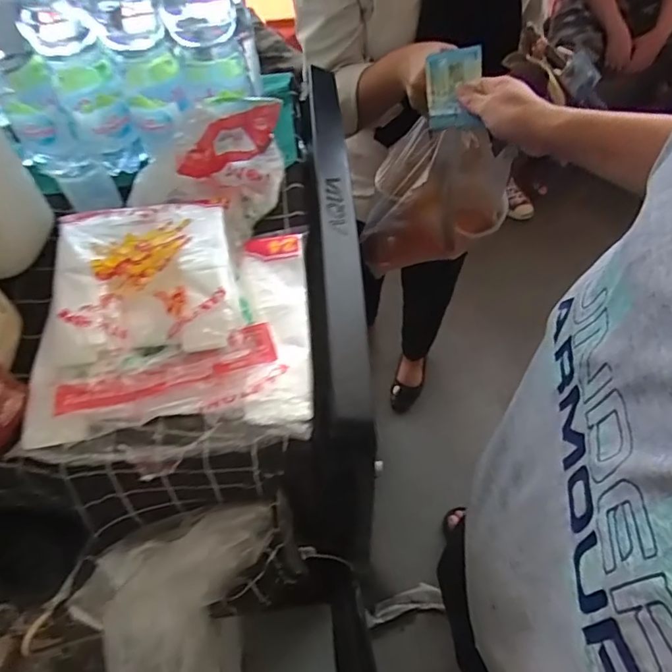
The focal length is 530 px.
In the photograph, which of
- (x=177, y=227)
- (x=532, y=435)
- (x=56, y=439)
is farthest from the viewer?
(x=177, y=227)

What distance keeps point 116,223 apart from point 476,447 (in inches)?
53.70

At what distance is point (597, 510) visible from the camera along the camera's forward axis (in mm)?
260

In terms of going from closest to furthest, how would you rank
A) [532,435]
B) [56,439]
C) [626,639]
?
1. [626,639]
2. [532,435]
3. [56,439]

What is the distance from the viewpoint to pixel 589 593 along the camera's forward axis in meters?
0.251

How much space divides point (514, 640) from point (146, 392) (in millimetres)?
335

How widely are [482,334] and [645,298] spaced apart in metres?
1.532

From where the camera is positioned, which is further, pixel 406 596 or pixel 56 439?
pixel 406 596

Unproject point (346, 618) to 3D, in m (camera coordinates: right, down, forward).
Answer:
(0.017, 0.454, 0.845)

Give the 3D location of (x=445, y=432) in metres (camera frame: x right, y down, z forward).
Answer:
(0.337, 0.297, 1.619)

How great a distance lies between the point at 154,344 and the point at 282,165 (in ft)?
0.850

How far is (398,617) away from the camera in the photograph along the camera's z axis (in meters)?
1.326

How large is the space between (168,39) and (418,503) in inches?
52.67

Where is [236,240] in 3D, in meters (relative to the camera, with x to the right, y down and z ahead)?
(-0.102, -0.099, 0.542)

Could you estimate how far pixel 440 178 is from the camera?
2.449 feet

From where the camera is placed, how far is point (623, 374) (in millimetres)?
263

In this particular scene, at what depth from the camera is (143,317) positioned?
481 mm

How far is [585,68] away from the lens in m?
0.672

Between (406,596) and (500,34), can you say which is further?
(406,596)

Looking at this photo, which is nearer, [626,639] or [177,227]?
[626,639]

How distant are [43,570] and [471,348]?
1455 millimetres

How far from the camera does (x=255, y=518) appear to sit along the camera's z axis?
1.592 ft

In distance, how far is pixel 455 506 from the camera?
1.531 metres
